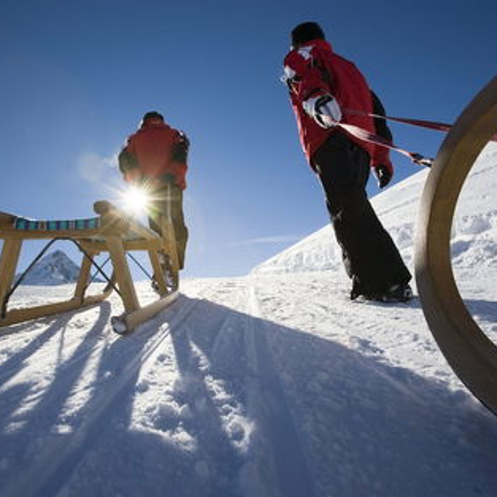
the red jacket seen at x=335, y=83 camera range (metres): 2.23
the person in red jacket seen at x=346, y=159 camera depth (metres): 2.23
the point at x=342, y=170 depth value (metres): 2.23
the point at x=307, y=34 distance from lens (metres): 2.42
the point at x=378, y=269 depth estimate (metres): 2.15
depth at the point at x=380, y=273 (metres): 2.13
